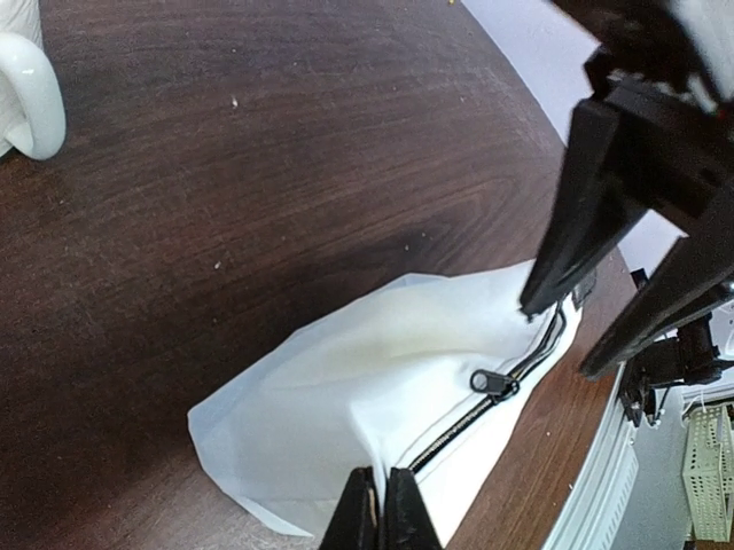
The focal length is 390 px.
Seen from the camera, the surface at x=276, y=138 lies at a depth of 22.9 cm.
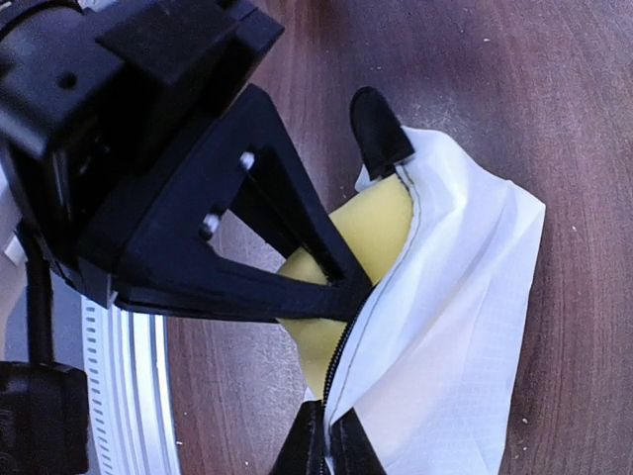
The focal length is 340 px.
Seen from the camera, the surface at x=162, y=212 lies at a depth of 6.2 cm.
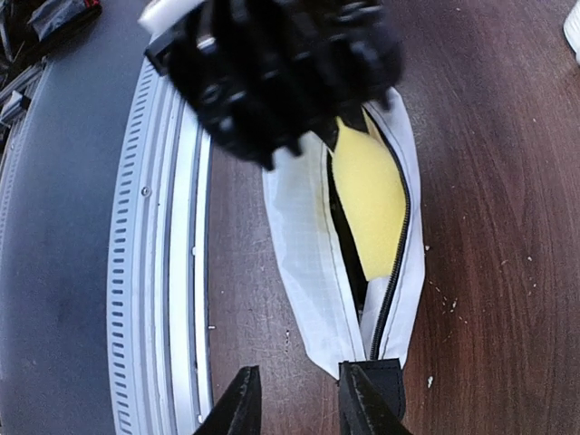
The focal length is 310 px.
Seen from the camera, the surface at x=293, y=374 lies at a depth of 22.2 cm.
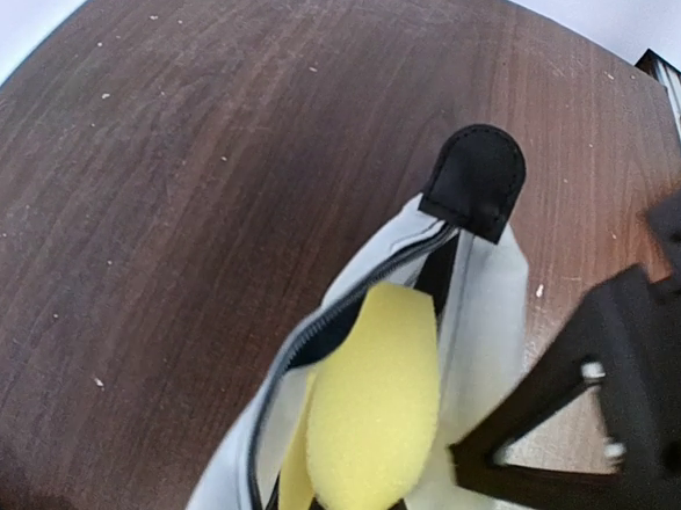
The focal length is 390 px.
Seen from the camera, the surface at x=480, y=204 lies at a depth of 11.1 cm.
